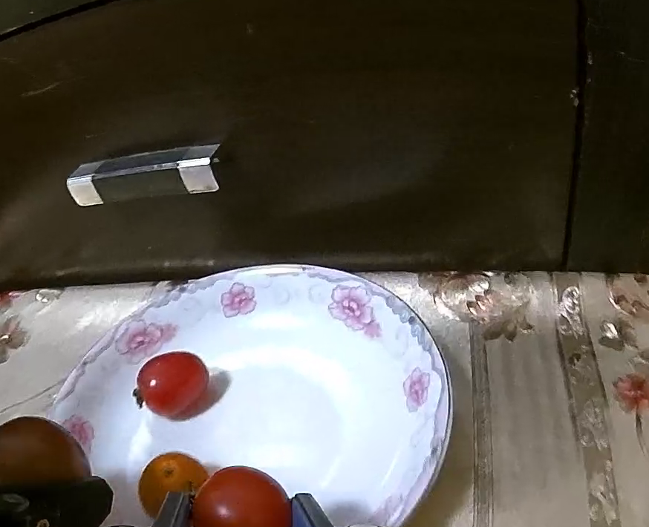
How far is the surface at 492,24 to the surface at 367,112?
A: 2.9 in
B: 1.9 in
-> A
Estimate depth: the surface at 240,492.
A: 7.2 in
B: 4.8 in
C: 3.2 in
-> B
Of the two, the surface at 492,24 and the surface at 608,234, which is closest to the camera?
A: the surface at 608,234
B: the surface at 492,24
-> B
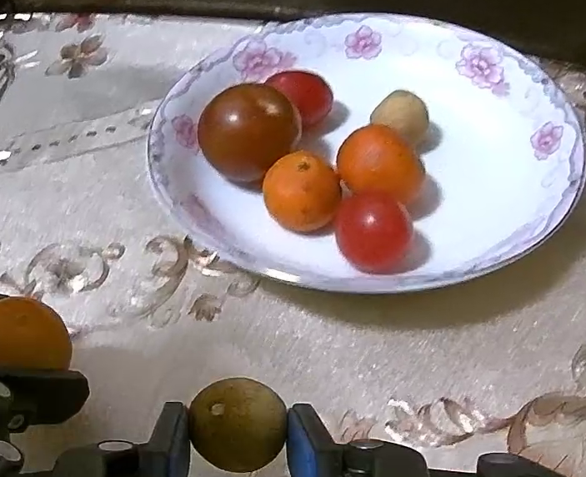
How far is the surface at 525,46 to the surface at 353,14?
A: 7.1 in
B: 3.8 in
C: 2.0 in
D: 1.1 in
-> B
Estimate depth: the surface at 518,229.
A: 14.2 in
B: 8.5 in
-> B
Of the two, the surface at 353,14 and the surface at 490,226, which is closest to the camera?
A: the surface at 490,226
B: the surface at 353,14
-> A
